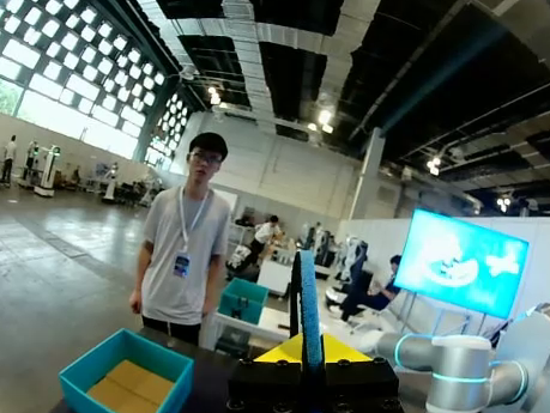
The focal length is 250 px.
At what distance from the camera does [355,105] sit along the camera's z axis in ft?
19.161

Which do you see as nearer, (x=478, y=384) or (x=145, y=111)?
(x=478, y=384)

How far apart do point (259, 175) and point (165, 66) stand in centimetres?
490.0

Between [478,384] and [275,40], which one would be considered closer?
[478,384]

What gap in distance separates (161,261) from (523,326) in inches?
58.82

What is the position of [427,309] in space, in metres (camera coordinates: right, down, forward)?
(2.148, 1.444, 2.918)

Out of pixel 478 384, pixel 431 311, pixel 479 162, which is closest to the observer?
pixel 478 384

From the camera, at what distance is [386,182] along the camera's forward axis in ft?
23.336

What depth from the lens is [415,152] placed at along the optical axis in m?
6.219

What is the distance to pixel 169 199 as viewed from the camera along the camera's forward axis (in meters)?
1.254

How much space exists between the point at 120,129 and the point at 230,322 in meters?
7.423

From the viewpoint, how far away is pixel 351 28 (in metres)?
3.128

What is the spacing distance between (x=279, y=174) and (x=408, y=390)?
6.790m

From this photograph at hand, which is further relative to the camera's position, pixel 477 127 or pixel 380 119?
pixel 380 119

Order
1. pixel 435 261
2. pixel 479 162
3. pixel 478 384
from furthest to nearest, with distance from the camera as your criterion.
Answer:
1. pixel 479 162
2. pixel 435 261
3. pixel 478 384

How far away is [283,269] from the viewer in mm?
4185

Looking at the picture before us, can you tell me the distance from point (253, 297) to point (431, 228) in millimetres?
1496

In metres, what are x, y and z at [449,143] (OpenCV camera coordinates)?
(4.035, -1.662, 4.845)

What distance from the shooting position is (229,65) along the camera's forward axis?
5872mm

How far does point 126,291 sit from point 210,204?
242.5cm

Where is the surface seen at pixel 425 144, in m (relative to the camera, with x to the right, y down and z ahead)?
(3.684, -1.685, 5.416)

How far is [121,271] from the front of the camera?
3281mm

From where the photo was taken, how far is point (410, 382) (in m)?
2.139
